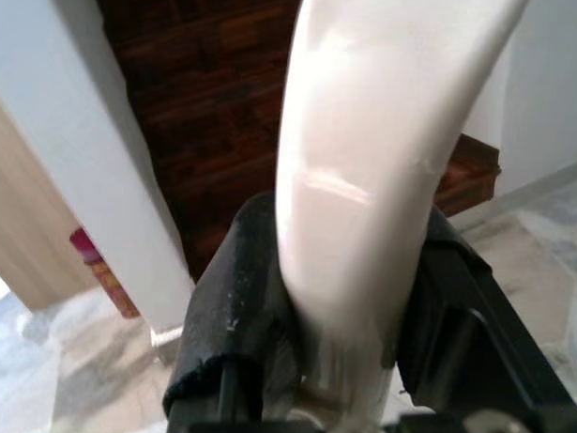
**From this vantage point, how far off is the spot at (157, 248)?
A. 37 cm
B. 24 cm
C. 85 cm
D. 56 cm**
C. 85 cm

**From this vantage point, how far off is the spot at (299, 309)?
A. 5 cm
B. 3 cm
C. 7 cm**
C. 7 cm

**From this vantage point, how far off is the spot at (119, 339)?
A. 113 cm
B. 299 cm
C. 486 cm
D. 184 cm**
A. 113 cm

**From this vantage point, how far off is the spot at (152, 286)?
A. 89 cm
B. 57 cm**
A. 89 cm

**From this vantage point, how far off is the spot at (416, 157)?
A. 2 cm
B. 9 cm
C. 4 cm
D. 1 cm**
B. 9 cm

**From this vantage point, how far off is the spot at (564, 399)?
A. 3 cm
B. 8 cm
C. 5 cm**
B. 8 cm

